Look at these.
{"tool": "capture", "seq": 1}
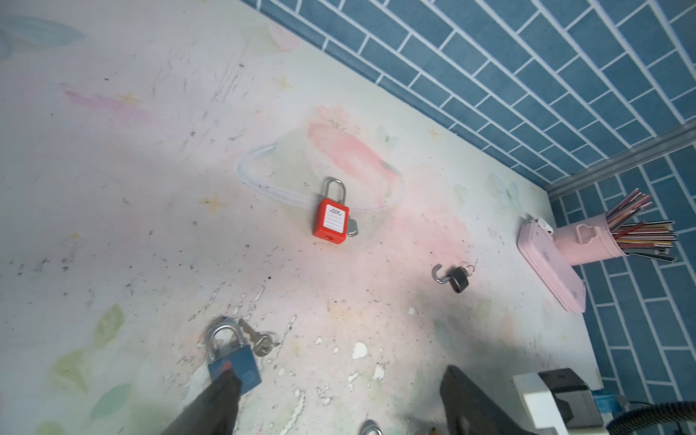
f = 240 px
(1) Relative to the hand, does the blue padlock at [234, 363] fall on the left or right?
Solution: Left
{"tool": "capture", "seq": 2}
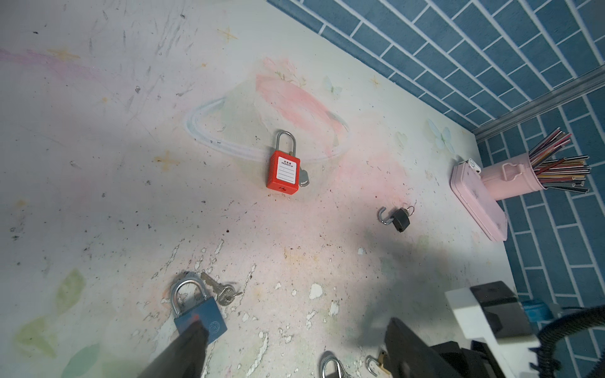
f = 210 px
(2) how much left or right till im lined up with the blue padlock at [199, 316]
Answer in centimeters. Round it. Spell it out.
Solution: Left: nine centimetres
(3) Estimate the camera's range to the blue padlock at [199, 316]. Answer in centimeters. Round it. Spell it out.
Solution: Twenty centimetres
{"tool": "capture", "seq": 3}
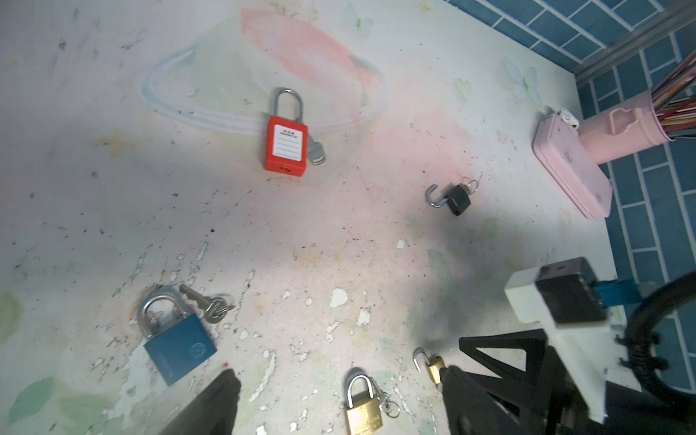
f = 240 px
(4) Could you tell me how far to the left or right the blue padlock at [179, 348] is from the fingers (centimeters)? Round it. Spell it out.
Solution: Left: twelve centimetres
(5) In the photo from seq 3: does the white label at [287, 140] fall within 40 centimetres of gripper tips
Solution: Yes
